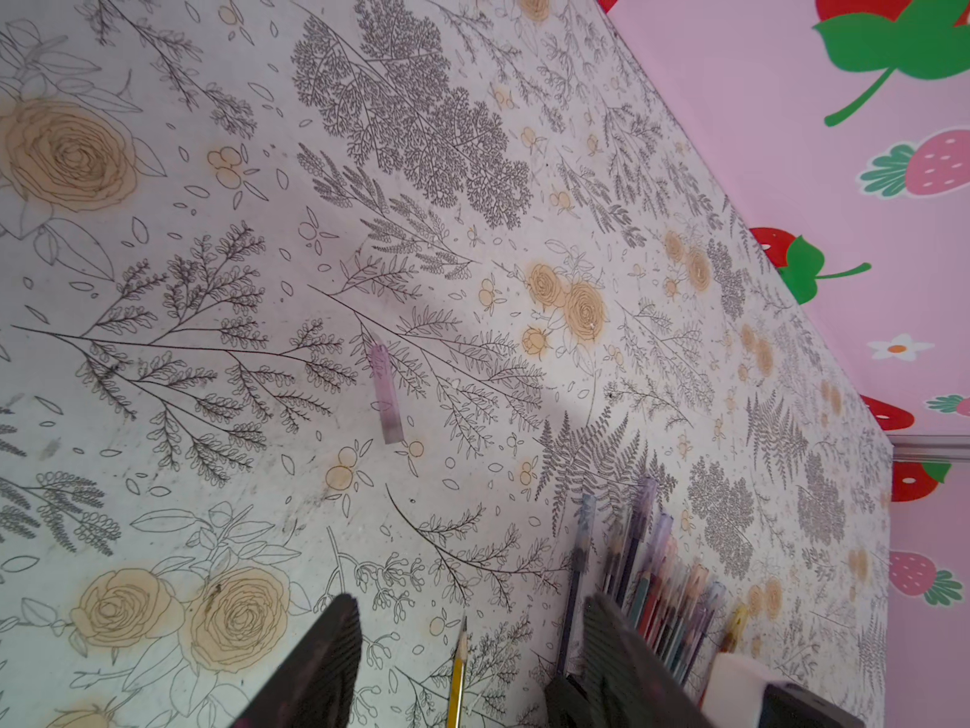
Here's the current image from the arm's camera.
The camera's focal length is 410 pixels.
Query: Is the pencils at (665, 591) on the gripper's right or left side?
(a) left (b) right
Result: (b)
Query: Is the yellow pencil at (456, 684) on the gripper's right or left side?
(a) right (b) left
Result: (b)
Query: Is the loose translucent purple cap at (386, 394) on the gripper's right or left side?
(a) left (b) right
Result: (a)
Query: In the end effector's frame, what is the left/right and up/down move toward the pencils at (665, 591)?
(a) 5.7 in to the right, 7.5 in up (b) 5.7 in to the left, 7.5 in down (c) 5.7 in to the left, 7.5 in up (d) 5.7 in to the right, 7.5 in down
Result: (d)
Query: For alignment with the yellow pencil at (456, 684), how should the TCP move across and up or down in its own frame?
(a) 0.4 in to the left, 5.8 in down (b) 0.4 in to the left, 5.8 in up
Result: (a)
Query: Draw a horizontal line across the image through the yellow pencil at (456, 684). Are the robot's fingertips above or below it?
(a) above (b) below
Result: (a)
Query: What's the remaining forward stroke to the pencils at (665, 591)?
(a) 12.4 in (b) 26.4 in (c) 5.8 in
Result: (c)
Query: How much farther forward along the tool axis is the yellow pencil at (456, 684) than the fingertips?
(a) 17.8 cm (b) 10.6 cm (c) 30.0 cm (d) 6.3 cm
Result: (d)
